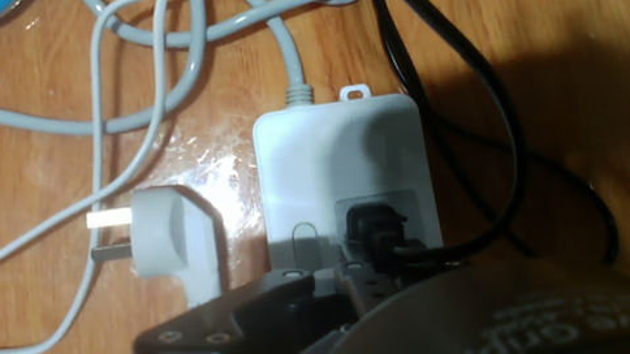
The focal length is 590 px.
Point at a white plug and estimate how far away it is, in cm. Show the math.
Location: (171, 247)
Edges: (106, 211), (217, 265)
Span in pixels = sqrt((217 - 106)^2 + (265 - 211)^2) = 123 px
Actual span ≈ 5.2 cm
Depth = focal length * actual span / span in pixels = 590 * 5.2 / 123 = 24.9 cm
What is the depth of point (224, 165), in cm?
26.9
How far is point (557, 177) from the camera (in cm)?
26.9
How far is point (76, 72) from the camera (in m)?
0.272
